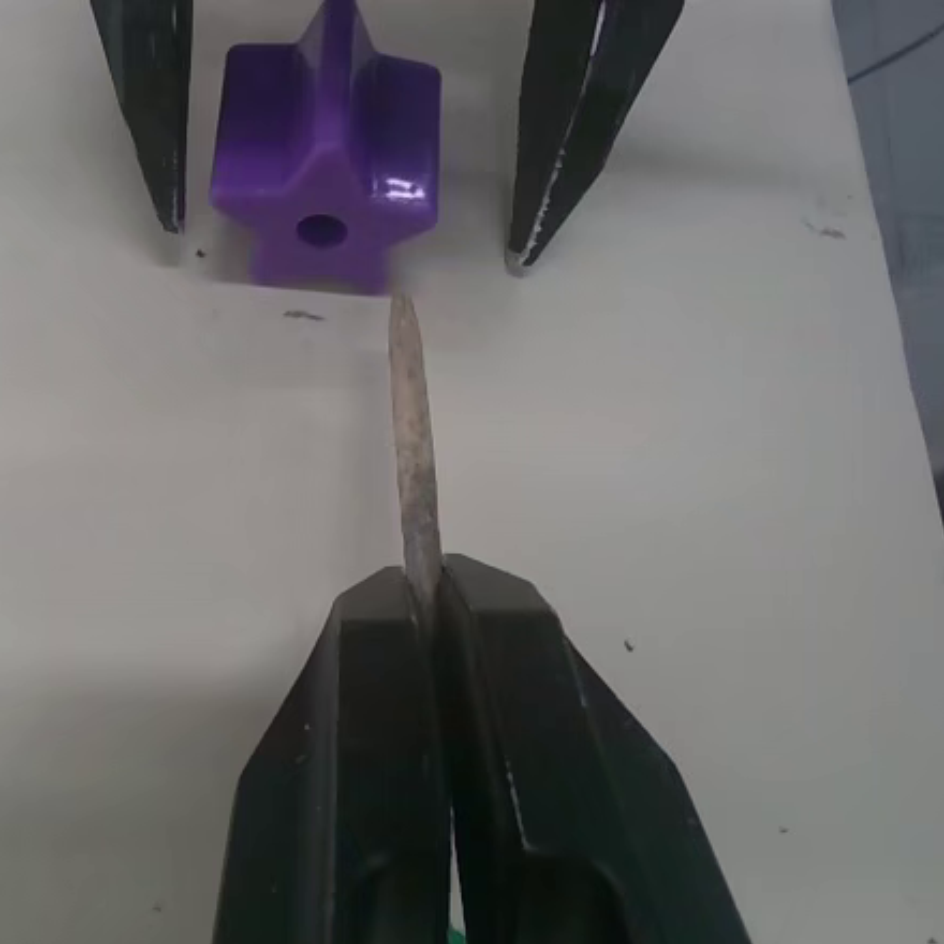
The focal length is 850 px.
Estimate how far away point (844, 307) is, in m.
0.143
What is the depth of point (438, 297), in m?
0.136
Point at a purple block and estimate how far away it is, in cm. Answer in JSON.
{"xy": [329, 134], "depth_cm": 10.9}
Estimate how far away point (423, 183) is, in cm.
11.7
